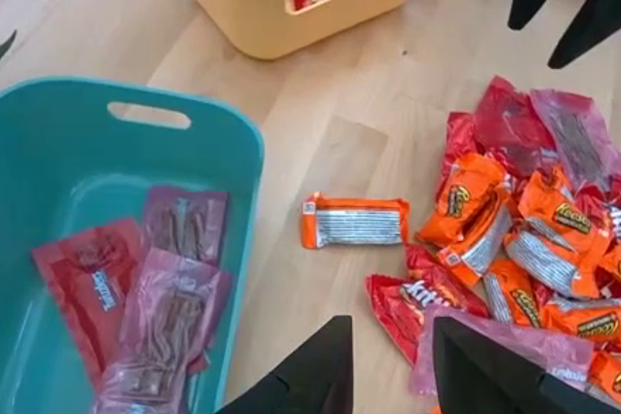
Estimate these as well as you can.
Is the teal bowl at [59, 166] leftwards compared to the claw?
Yes.
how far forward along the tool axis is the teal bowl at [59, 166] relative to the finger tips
Approximately 7.4 inches.
